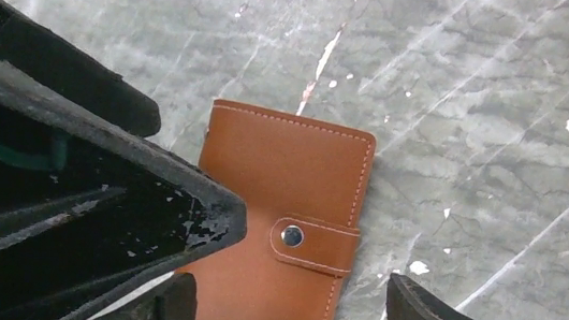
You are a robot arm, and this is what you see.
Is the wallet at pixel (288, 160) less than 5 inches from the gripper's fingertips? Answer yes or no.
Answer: Yes.
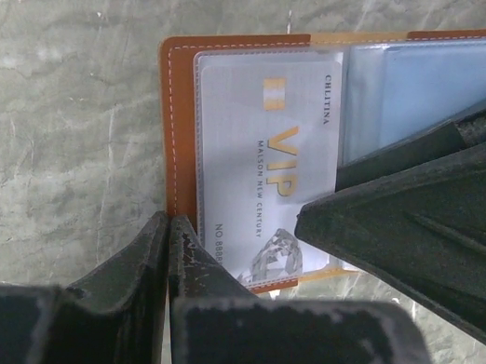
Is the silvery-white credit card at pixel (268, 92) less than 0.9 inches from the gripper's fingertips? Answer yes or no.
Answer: No.
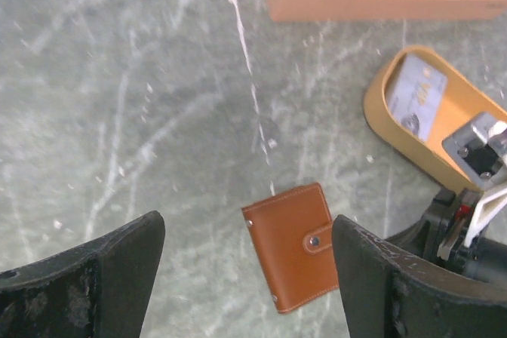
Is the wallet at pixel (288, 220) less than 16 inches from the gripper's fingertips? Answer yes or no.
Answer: Yes.
